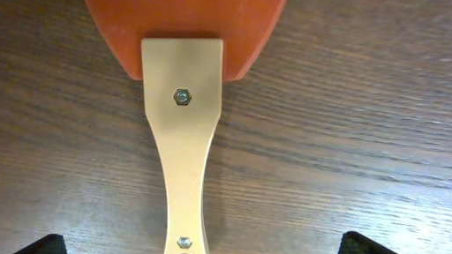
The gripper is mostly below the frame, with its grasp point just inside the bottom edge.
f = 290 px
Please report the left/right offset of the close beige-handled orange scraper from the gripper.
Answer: 0.6 cm to the left, more or less.
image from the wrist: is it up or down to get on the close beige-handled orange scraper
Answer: Direction: up.
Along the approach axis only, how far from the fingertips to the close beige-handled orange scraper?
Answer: 5.7 cm ahead.
